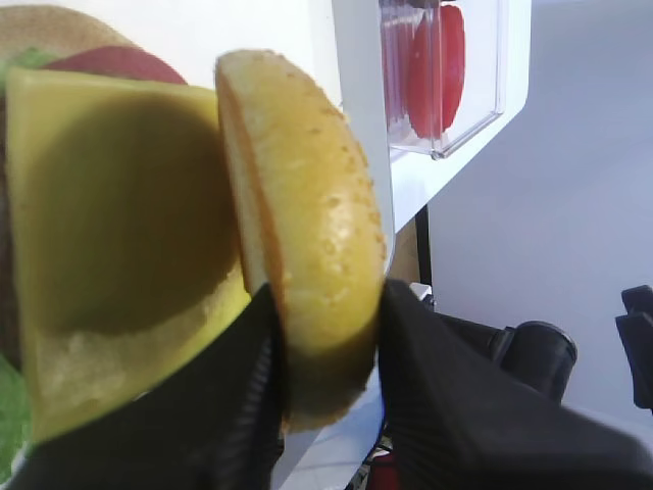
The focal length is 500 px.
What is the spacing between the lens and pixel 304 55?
25.7 centimetres

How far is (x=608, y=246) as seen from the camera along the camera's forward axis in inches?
80.37

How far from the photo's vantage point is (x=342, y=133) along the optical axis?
100 mm

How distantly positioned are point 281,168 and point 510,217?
7.584ft

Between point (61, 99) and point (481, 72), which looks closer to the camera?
point (61, 99)

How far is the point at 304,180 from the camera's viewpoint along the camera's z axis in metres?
0.090

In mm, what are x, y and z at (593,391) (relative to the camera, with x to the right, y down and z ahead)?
(1286, 822, 2442)

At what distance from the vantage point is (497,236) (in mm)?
2338

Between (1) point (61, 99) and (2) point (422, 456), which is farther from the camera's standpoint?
(1) point (61, 99)

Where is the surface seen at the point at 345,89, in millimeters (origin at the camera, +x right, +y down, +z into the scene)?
(10, -76, 286)

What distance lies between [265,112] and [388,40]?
0.243 metres

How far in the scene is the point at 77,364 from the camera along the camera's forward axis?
0.415 ft

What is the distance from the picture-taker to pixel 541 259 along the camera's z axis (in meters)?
2.258

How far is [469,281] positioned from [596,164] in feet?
2.920

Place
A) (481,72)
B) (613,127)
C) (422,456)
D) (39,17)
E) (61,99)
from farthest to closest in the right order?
(613,127) → (481,72) → (39,17) → (61,99) → (422,456)

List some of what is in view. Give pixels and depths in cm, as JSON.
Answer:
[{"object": "cheese", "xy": [113, 235], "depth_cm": 12.9}]

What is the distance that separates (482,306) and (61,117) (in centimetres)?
268.7

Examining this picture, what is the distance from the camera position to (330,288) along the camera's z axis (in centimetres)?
9.0
